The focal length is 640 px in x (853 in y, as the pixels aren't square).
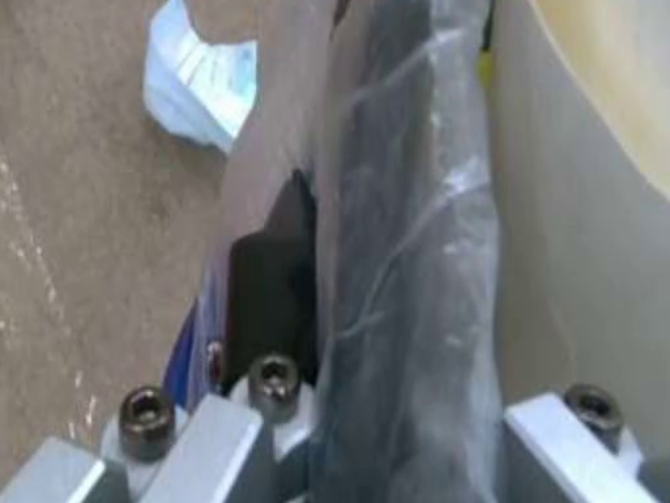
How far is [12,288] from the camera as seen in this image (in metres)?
0.435

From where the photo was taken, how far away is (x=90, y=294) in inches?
17.65

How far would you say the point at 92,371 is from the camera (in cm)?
43.2

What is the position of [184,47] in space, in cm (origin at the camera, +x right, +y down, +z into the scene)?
(-12.5, -12.6, 51.1)

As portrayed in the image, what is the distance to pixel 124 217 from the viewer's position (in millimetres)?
473

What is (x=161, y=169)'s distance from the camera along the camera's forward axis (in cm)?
49.2

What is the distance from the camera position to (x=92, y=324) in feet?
1.451

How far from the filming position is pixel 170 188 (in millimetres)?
489

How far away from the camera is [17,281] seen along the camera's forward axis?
0.437 meters

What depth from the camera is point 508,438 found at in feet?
0.297

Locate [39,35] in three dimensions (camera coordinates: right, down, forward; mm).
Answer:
(-247, -135, 500)

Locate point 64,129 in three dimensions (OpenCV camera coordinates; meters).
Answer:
(-0.215, -0.072, 0.481)
